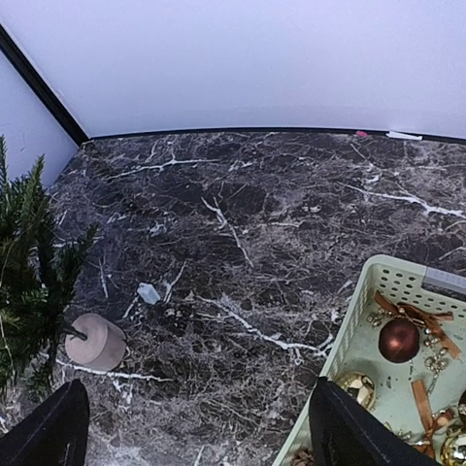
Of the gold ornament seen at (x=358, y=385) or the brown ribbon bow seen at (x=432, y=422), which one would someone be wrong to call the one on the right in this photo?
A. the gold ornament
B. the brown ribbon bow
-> A. the gold ornament
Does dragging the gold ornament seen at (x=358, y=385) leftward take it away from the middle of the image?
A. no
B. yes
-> A. no
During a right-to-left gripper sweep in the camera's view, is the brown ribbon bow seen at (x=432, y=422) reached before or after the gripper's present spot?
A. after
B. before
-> B. before
